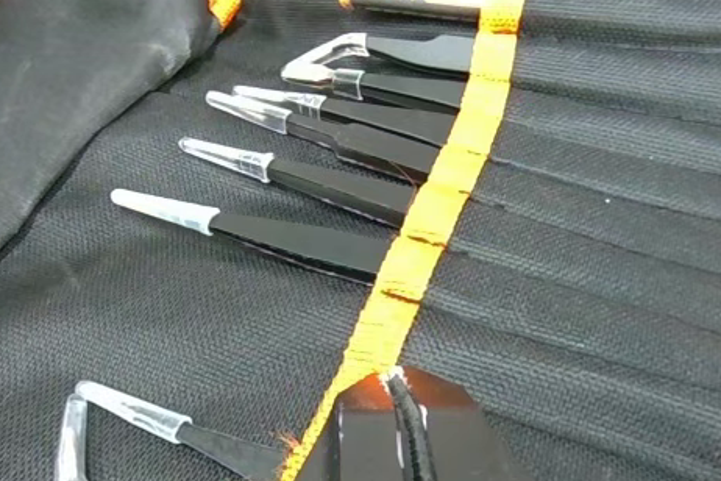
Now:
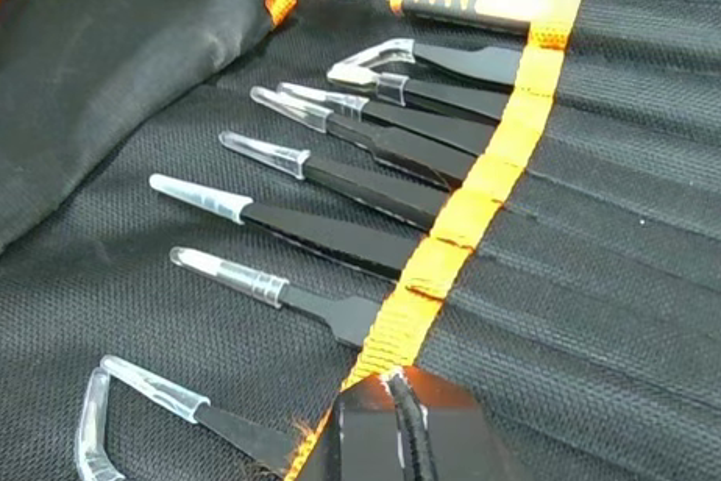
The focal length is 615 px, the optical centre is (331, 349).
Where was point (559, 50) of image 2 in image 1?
[511, 34]
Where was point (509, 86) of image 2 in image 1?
[465, 74]
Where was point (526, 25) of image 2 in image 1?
[476, 11]
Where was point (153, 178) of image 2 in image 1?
[115, 193]
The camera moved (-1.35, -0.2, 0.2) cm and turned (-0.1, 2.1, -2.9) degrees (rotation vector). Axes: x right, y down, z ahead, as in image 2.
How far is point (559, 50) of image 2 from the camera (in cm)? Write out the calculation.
Match in image 1: (511, 34)
Lens distortion: small
Corrected for the turn = (511, 34) rotated by (0.1, -2.1, 2.9) degrees = (502, 45)
Shift in x = 502 - 559 = -57 px
Pixels from centre = 502 - 331 = 171 px
Depth = (focal length * move right - pixels from centre * move ahead) / shift = (615 * (-1.35) - 171 * 0.2) / (-57) = (-830.25 - 34.2) / (-57) = -864.45 / (-57) = 15.2 cm
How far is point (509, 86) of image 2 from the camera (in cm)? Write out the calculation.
Match in image 1: (465, 74)
Lens distortion: small
Corrected for the turn = (465, 74) rotated by (0.1, -2.1, 2.9) degrees = (455, 81)
Shift in x = 455 - 509 = -54 px
Pixels from centre = 455 - 331 = 124 px
Depth = (focal length * move right - pixels from centre * move ahead) / shift = (615 * (-1.35) - 124 * 0.2) / (-54) = (-830.25 - 24.8) / (-54) = -855.05 / (-54) = 15.8 cm
